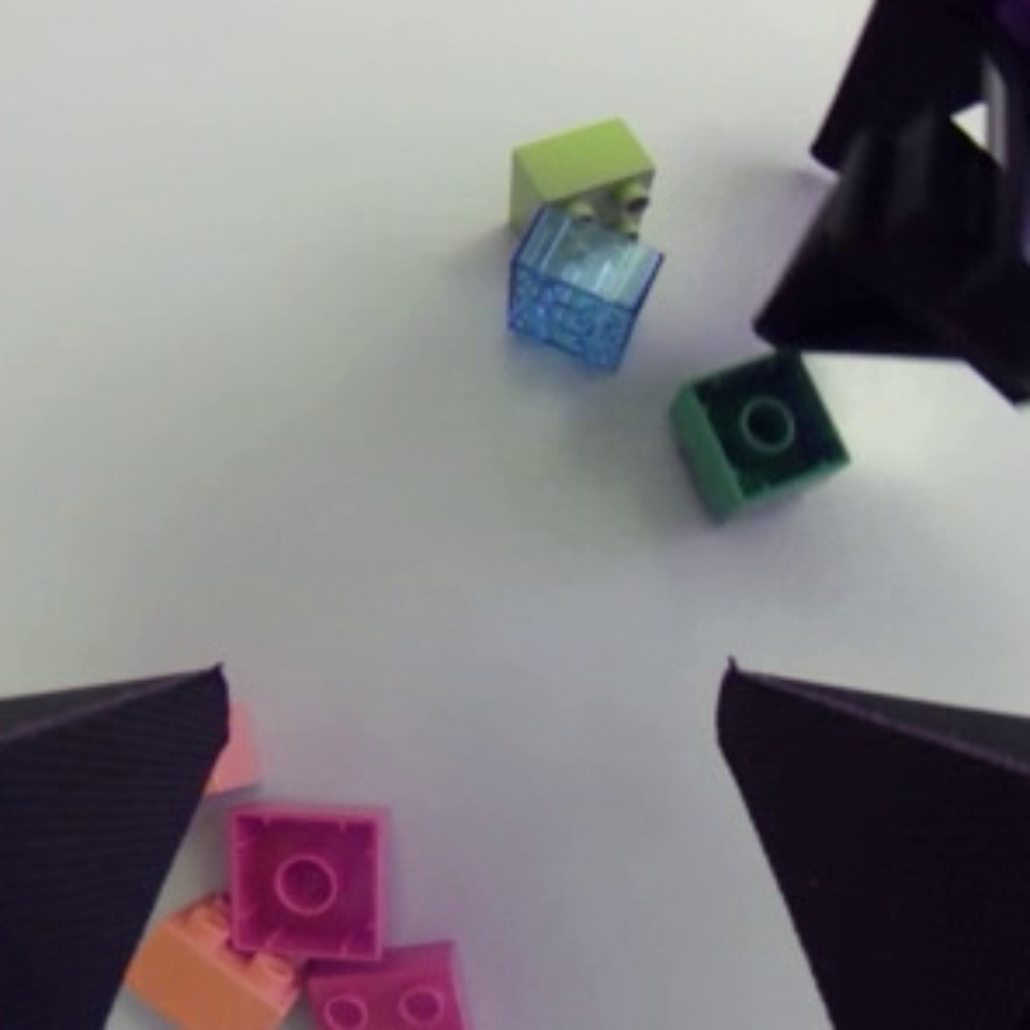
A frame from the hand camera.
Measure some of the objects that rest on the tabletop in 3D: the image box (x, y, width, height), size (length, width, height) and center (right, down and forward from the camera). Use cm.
1. transparent blue toy brick: [510, 208, 152, 163]; [3.0, 2.2, 3.2]; [1.6, -5.2, 18.5] cm
2. green toy brick: [669, 354, 181, 166]; [3.5, 3.2, 2.2]; [5.7, -1.8, 18.3] cm

